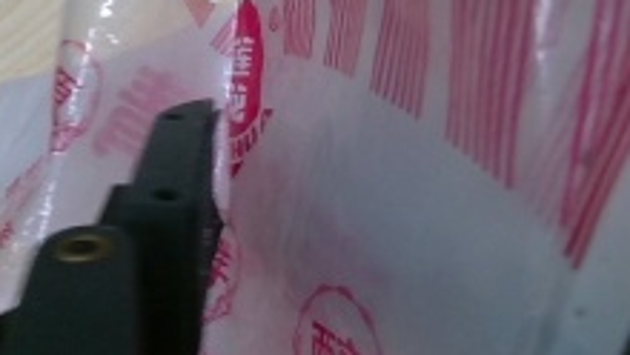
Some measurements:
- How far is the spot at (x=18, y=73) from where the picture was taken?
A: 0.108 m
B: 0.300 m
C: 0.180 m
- C
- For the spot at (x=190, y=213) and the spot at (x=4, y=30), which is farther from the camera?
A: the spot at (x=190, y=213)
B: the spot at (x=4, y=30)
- B
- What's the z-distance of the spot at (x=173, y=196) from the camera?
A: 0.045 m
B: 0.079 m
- B
